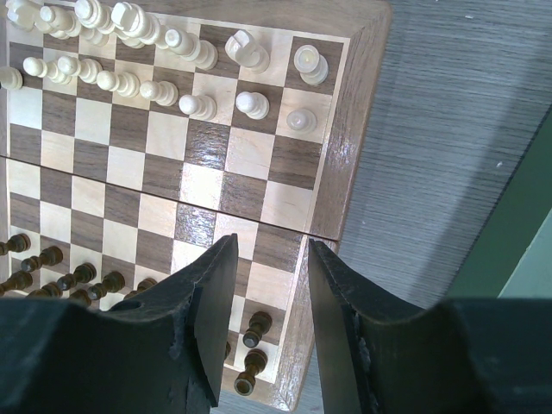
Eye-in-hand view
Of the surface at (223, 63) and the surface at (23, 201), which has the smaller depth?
the surface at (223, 63)

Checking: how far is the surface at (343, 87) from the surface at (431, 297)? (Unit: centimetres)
15.5 centimeters

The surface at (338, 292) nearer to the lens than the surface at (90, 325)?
no

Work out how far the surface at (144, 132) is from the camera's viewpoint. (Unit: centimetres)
23.6 centimeters

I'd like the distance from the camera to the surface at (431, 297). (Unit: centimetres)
23.5 centimeters

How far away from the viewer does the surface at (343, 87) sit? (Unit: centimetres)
19.9 centimeters

